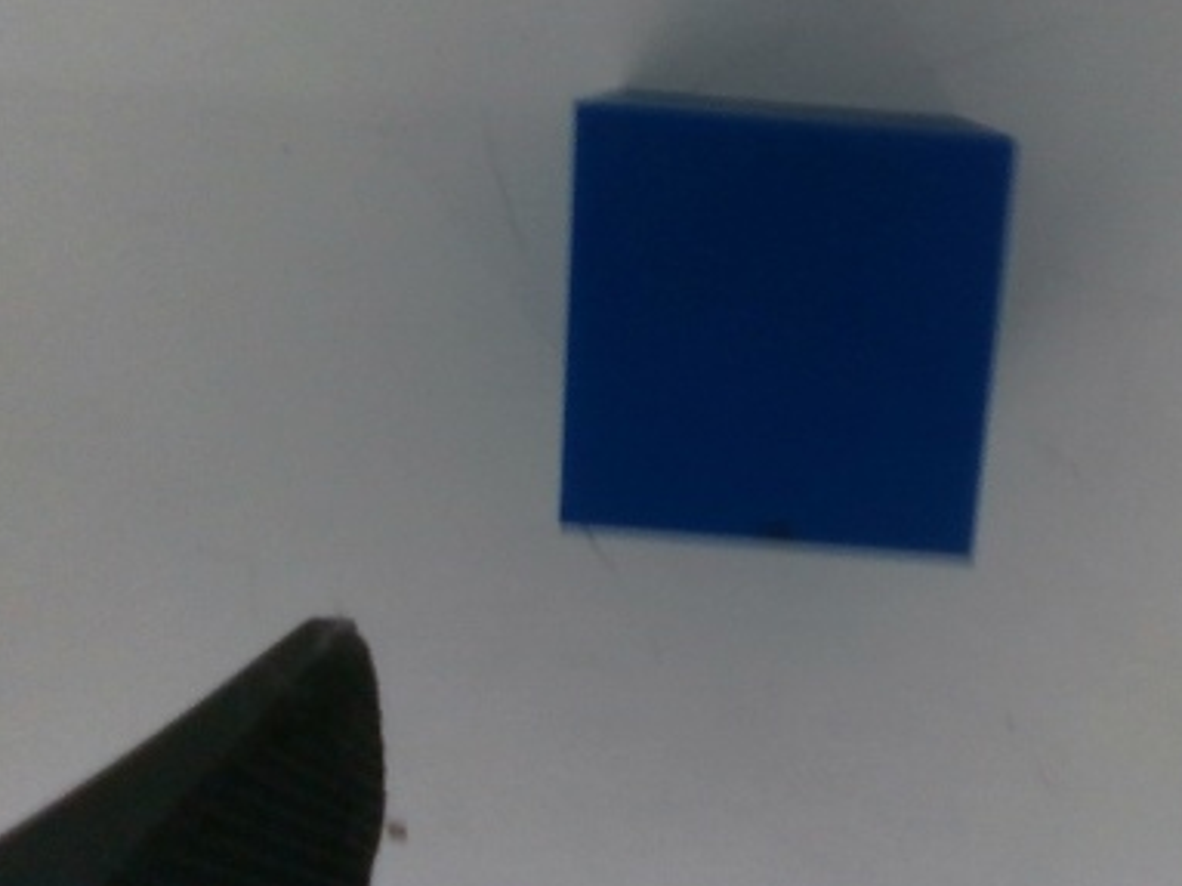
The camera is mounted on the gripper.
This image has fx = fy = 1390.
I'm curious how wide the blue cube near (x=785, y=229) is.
4.8 cm
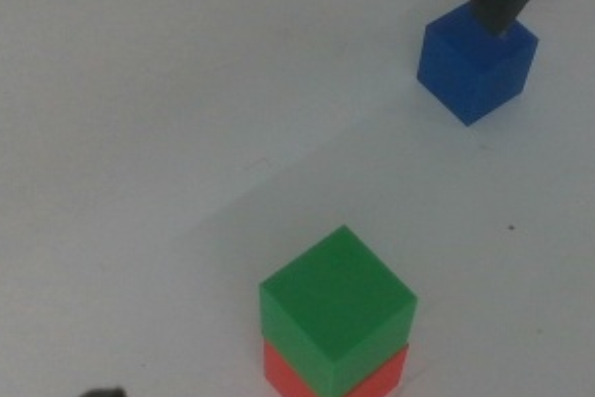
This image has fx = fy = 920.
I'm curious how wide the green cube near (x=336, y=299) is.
6.2 cm
